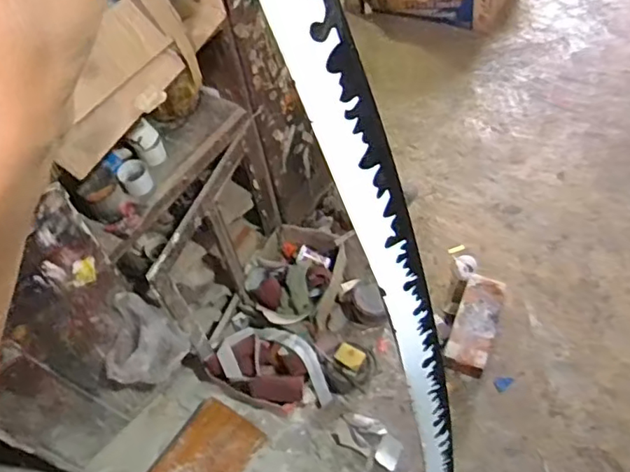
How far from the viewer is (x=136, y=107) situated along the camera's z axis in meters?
1.057

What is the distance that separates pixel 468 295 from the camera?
1688mm

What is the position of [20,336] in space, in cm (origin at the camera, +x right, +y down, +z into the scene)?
(-56.4, 19.3, 105.0)

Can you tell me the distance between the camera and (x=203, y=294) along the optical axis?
164.3cm

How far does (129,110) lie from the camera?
1052mm

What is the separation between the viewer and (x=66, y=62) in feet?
0.417

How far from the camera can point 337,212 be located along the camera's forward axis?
6.440 ft

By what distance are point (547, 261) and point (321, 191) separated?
824 mm

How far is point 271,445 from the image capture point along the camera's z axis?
1.553m

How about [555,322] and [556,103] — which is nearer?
[555,322]

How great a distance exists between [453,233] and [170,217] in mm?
1048

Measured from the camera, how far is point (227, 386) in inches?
62.53

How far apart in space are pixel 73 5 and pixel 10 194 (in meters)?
0.048

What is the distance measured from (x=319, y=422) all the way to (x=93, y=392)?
2.052 ft

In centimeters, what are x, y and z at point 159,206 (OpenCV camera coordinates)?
(-35.7, -6.8, 125.9)

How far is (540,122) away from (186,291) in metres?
1.628

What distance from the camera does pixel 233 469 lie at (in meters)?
1.412

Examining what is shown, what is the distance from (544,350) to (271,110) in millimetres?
1117

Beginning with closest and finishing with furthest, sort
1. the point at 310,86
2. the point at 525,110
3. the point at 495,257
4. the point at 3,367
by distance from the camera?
1. the point at 310,86
2. the point at 3,367
3. the point at 495,257
4. the point at 525,110

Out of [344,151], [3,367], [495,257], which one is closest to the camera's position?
[344,151]

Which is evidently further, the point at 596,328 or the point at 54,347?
the point at 596,328

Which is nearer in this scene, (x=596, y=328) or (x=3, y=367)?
(x=3, y=367)

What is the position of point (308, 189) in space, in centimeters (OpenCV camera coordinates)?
(-2.3, -16.0, 186.5)
